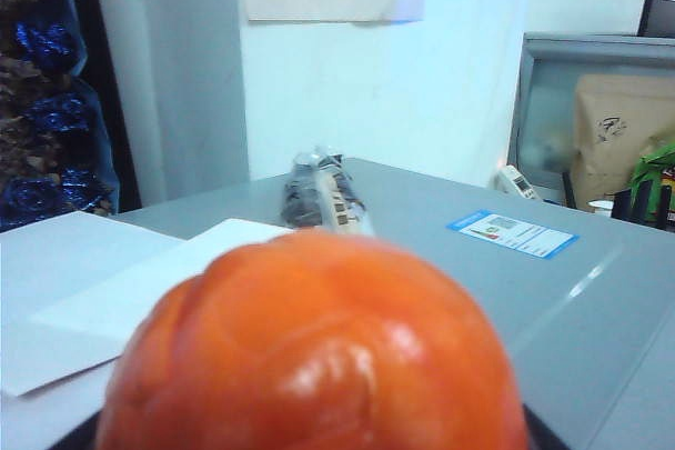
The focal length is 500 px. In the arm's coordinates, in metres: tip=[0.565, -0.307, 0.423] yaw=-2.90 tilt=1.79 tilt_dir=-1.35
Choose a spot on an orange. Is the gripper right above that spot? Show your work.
Orange: at (311, 358)
Going straight down, the gripper lands at: (315, 411)
Offset right in the picture ≈ 0.003 m
Offset up in the picture ≈ -0.024 m (measured in the arm's xy plane; from this camera angle, the point appears above the landing spot)
Picture right, in the arm's axes = (cos(yaw), sin(yaw)) = (cos(-2.90), sin(-2.90)) = (-0.971, -0.239)
Picture up, in the arm's axes = (-sin(yaw), cos(yaw)) = (0.239, -0.971)
Move = offset right × picture right + offset up × picture up = 0.003 × (-0.971, -0.239) + (-0.024) × (0.239, -0.971) = (-0.009, 0.023) m
Goal = tip + move = (0.565, -0.307) + (-0.009, 0.023) = (0.556, -0.284) m
Length of the move = √((-0.009)² + 0.023²) = 0.025 m
Lined up (within 0.02 m)? 0.025 ≥ 0.02, so no
